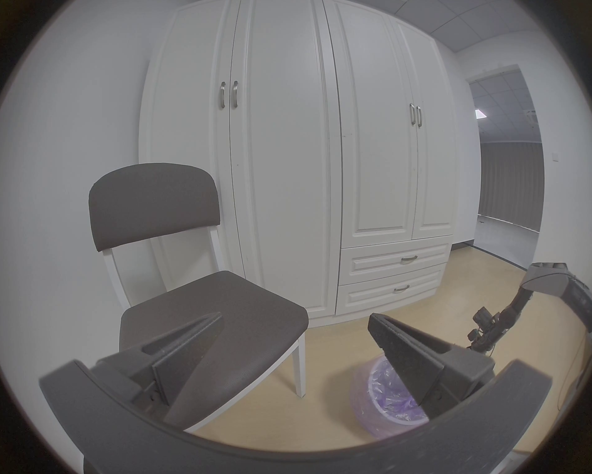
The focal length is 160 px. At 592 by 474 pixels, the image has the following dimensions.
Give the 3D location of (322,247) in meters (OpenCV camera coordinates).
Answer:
(0.104, 0.042, 0.639)

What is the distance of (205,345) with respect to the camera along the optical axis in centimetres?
6.9

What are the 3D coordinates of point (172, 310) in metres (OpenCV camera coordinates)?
(-0.299, 0.177, 0.309)

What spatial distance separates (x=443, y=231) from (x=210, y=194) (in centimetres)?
116.0

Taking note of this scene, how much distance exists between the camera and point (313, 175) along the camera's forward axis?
554 mm

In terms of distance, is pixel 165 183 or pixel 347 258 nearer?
pixel 165 183

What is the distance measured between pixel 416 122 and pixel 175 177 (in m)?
0.980

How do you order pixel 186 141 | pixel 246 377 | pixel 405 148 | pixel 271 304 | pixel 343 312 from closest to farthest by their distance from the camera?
pixel 246 377, pixel 271 304, pixel 186 141, pixel 405 148, pixel 343 312

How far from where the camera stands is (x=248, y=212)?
0.559 m

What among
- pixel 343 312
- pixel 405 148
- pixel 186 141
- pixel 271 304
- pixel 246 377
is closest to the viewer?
pixel 246 377

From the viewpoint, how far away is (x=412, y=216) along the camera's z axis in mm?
663

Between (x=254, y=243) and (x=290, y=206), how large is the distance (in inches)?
7.61

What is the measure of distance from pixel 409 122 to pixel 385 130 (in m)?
0.164

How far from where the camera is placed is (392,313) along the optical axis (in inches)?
32.06

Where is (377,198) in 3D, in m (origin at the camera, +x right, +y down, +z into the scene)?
(0.336, -0.158, 0.613)

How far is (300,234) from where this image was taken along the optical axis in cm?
61.1

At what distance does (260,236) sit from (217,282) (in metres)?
0.226

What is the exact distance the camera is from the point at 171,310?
30.6cm

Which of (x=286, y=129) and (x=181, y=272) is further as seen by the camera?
(x=181, y=272)

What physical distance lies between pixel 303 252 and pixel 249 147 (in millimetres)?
435

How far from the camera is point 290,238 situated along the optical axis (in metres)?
0.609

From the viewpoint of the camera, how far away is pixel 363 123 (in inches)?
20.38

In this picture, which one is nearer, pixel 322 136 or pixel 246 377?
pixel 246 377
